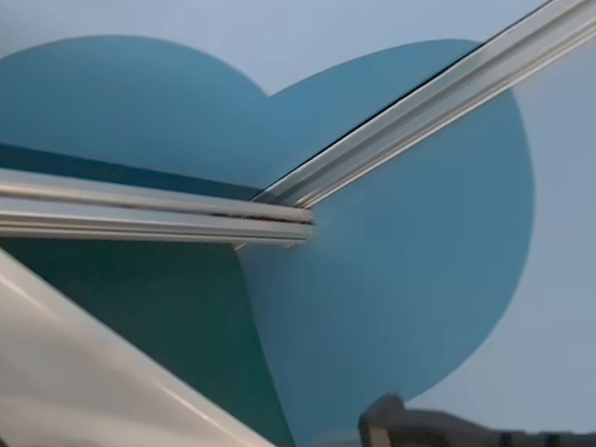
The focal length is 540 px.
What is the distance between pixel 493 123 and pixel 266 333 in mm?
326

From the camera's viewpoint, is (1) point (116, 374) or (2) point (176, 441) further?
(2) point (176, 441)

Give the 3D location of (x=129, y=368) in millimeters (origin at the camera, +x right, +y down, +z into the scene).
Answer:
(-92, 74, 278)

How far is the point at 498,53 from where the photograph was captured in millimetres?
547

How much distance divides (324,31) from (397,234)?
0.888 ft

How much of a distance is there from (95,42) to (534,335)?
1.512 ft

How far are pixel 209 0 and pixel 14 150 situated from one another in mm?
163

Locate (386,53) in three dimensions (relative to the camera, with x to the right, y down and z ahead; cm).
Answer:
(6.2, -11.8, 47.2)

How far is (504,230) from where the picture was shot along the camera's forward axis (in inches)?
22.64

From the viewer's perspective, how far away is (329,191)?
0.64 m

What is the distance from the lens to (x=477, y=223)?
0.59m

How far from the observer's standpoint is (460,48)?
52.6 centimetres

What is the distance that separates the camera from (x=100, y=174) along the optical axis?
43.6cm

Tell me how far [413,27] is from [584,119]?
0.20 metres

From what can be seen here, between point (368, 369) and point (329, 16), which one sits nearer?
point (329, 16)

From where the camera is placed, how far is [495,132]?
0.58 meters

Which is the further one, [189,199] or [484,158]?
[484,158]

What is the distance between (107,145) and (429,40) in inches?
10.50

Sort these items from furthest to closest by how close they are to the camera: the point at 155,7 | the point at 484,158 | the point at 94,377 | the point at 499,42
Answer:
the point at 484,158 → the point at 499,42 → the point at 155,7 → the point at 94,377

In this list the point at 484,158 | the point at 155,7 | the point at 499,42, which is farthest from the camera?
the point at 484,158

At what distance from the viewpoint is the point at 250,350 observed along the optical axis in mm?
589

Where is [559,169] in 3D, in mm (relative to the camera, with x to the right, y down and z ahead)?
(227, -38, 558)

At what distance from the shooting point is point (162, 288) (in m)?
0.51
